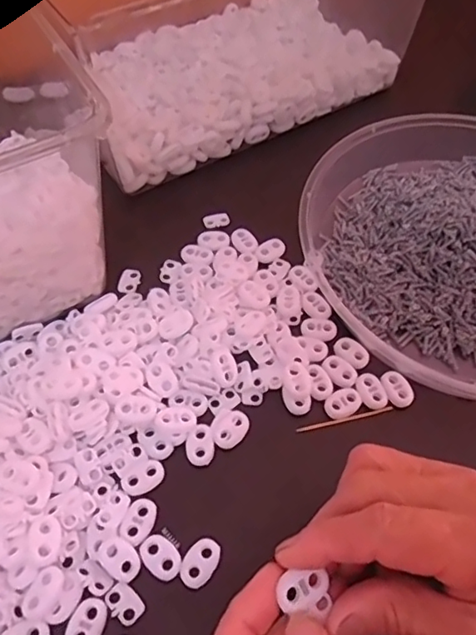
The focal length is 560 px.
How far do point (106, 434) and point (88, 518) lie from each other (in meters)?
0.043

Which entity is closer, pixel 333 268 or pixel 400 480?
pixel 400 480

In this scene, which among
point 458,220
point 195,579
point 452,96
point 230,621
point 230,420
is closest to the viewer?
point 230,621

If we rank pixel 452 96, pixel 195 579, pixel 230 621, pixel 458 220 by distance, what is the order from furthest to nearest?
pixel 452 96 > pixel 458 220 > pixel 195 579 > pixel 230 621

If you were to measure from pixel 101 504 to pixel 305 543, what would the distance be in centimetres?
11.9

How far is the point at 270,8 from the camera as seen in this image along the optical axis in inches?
20.79

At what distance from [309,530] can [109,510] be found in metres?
0.115

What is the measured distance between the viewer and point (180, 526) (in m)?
0.289

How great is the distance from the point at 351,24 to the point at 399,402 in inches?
14.38

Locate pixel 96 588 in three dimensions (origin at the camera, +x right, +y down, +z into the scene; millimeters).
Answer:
(-66, 127, 272)

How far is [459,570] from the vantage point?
7.51 inches

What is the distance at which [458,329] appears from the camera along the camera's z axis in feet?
1.130

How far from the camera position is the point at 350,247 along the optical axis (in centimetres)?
38.1

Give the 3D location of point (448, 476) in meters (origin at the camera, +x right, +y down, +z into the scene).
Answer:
(0.084, 0.063, 0.223)

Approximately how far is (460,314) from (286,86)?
22.6cm

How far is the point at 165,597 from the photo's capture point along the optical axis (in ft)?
0.891

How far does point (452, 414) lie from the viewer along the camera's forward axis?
12.58 inches

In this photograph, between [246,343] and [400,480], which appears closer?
[400,480]

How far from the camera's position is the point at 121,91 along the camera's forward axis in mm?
453

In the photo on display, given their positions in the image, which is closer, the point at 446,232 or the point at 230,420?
the point at 230,420

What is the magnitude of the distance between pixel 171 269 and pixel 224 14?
30.9cm

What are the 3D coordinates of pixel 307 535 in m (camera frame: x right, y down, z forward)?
(0.028, 0.086, 0.224)

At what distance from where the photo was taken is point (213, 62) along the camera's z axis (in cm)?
46.0
